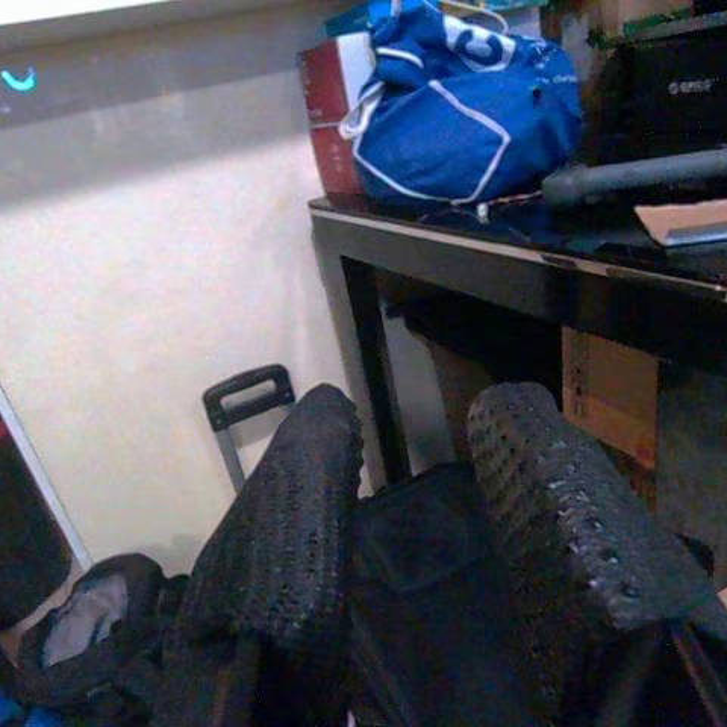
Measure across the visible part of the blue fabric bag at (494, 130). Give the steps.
True size ≈ 26.5 cm
Edge pixels: (364, 90), (571, 154)
Size in pixels = √((571 − 364)² + (154 − 90)²) = 217 px
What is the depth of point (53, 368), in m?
0.902
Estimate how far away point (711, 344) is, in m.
0.409
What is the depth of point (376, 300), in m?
1.001
